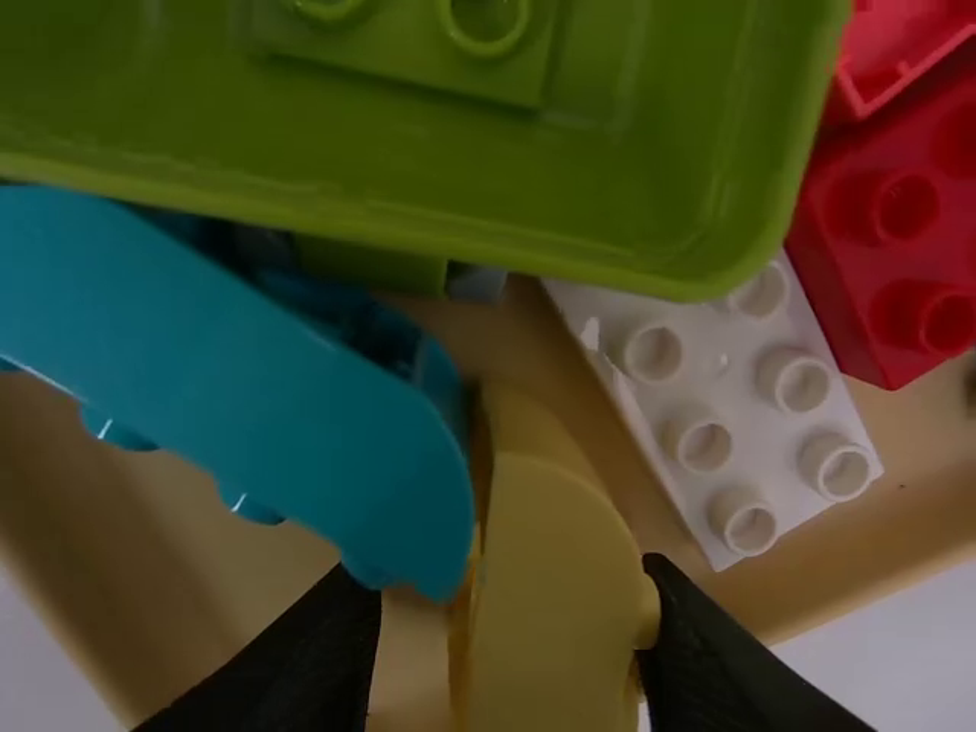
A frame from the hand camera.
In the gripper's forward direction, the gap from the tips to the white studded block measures 0.7 centimetres.
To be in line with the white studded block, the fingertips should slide 3.3 centimetres to the right.
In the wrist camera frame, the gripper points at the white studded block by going up.
